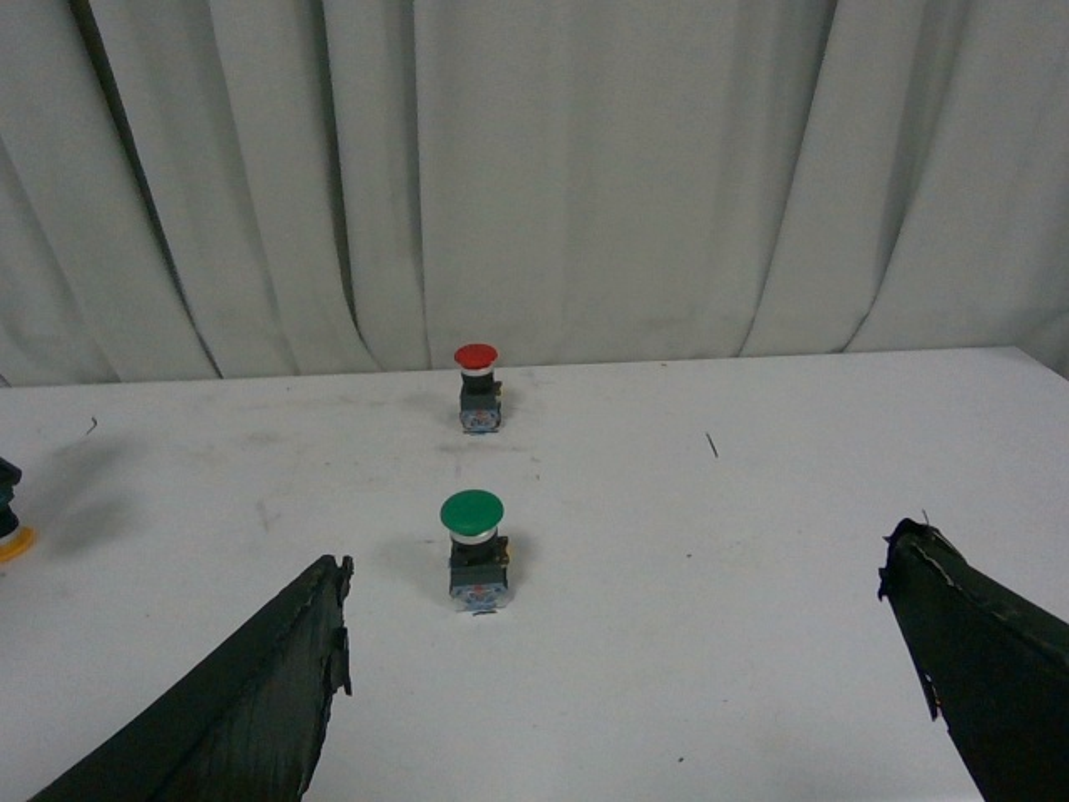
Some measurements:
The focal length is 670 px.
the green-capped button near (473, 513) grasp width (millimetres): 37
